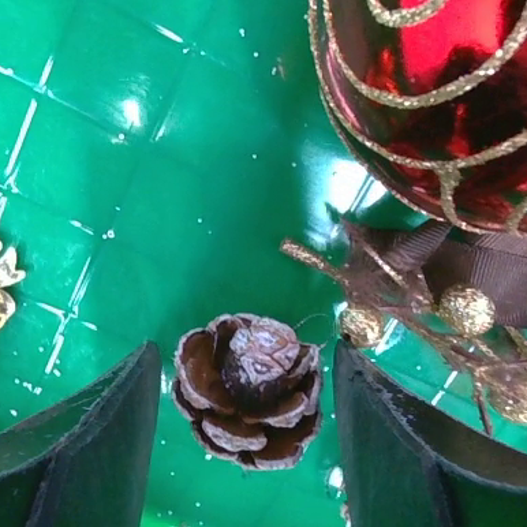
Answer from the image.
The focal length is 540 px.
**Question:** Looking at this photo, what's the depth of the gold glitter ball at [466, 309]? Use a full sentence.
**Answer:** The gold glitter ball at [466, 309] is at a depth of 0.127m.

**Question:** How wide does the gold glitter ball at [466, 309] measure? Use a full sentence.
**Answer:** In reality, the gold glitter ball at [466, 309] is 0.013m wide.

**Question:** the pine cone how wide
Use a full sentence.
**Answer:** The estimated width of the pine cone is 0.034m.

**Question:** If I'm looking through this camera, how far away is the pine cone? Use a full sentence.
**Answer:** The pine cone is at a depth of 0.121m.

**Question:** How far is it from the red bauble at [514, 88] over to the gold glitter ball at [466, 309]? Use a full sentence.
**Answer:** The distance separating the red bauble at [514, 88] and the gold glitter ball at [466, 309] is roughly 0.070m.

